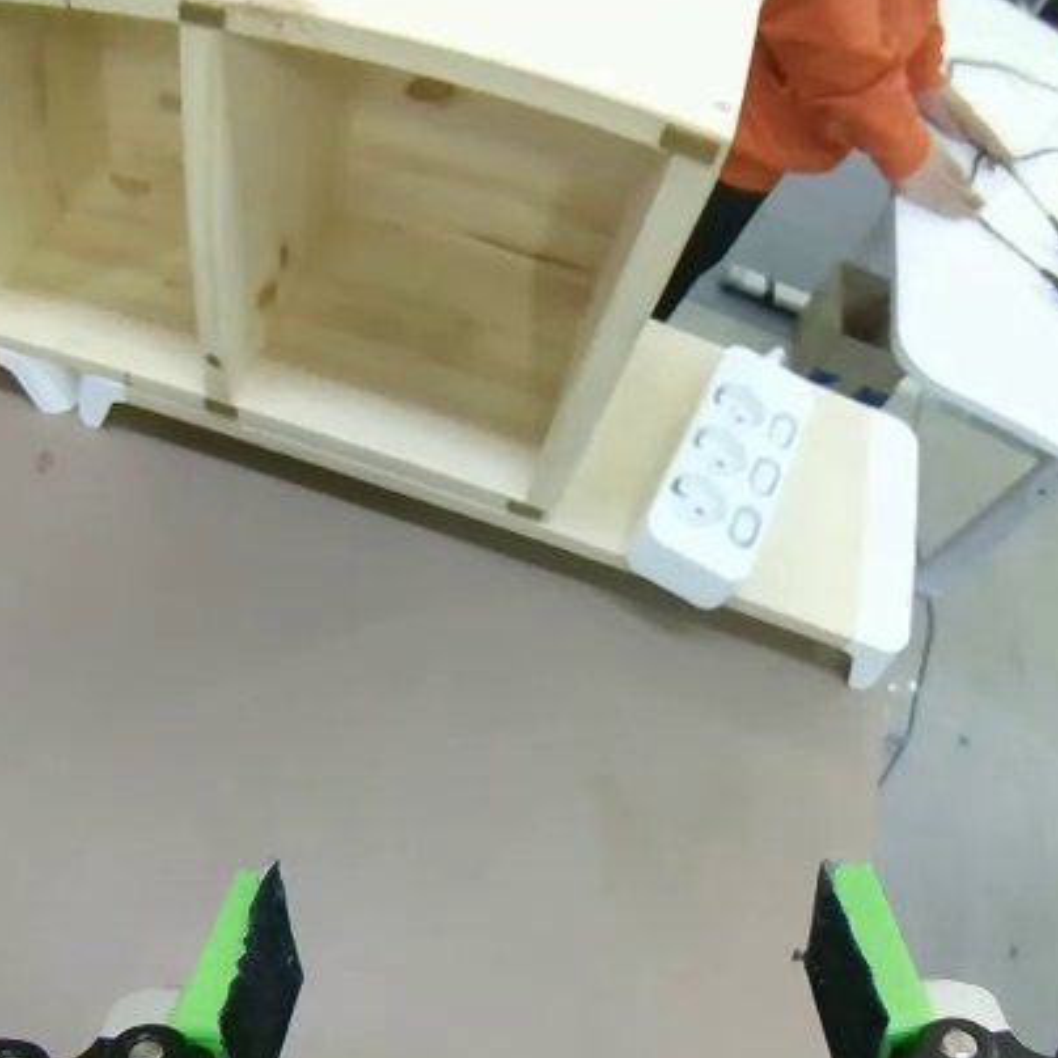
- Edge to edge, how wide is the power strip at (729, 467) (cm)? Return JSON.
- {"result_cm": 7.0}
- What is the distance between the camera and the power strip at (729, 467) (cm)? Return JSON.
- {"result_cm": 56.0}
